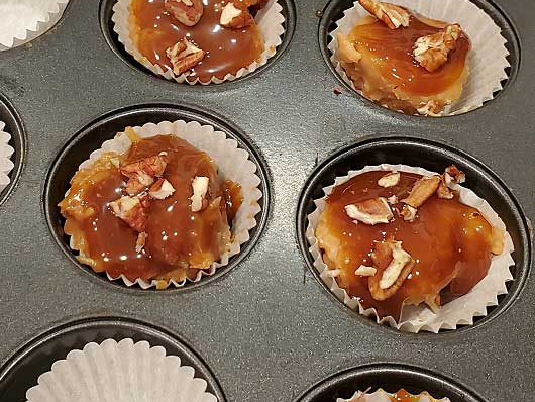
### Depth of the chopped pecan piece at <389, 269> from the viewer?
0.23m.

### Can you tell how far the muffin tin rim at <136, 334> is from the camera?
0.22m.

